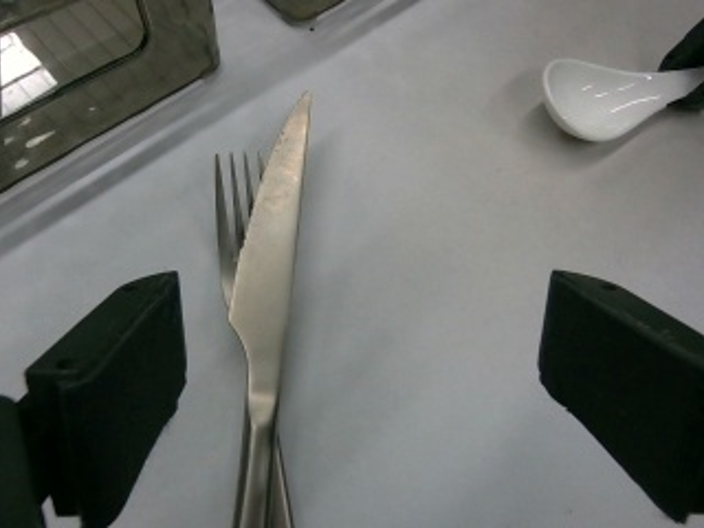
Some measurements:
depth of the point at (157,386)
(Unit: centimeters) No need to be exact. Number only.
8
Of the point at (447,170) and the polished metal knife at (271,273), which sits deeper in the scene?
point at (447,170)
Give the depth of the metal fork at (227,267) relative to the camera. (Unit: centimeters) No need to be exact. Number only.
18
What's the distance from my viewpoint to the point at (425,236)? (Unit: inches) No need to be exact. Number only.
8
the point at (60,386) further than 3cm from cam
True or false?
true
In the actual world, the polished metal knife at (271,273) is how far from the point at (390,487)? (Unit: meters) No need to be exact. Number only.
0.08
